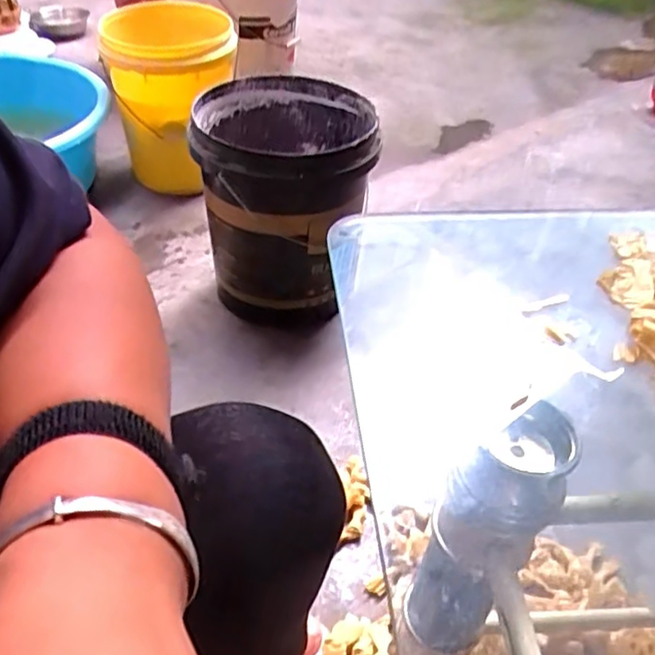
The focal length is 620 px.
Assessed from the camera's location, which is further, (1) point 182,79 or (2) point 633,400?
(1) point 182,79

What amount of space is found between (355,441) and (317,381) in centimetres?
14.8

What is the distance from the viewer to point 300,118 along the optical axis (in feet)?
3.41

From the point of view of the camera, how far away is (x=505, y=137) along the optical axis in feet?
5.67

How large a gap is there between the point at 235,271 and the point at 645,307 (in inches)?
26.06

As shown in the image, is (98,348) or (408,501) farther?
(408,501)

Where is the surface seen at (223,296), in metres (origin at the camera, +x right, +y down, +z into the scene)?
(-0.180, -0.053, 1.077)

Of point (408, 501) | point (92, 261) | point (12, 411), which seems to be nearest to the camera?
point (12, 411)

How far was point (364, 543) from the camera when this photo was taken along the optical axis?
0.82 m

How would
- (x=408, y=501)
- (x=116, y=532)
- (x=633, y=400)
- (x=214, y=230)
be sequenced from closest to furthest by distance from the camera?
(x=116, y=532) < (x=633, y=400) < (x=408, y=501) < (x=214, y=230)

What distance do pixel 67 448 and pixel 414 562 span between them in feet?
2.20

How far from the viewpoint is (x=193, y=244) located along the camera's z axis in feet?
4.39

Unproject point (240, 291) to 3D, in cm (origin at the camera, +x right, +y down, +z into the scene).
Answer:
(-14.7, -6.1, 105.0)

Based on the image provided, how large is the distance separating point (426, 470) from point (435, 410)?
9.1 centimetres

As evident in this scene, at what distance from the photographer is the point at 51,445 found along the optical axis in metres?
0.21

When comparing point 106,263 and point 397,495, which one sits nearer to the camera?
point 106,263

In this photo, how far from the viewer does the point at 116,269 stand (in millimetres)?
295

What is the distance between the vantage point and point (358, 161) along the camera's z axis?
90.4 centimetres

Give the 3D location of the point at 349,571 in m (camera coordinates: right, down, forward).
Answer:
(0.028, 0.315, 0.803)

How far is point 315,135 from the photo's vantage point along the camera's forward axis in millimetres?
1066

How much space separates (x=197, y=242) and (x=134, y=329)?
1.08 meters

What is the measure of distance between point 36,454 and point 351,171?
0.78 meters

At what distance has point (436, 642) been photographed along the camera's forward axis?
31.7 centimetres
